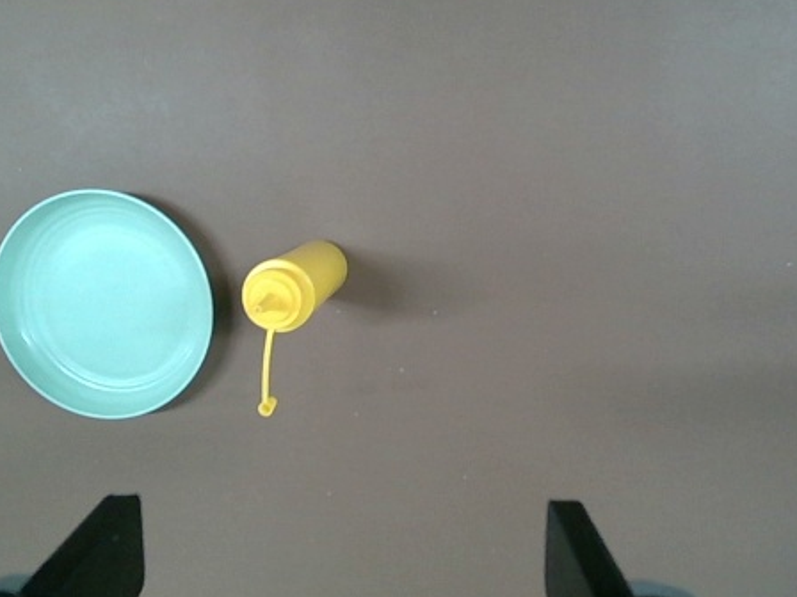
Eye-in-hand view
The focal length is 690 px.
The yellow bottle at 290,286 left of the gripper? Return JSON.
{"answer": true}
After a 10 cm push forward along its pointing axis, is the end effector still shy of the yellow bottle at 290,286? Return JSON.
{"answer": true}
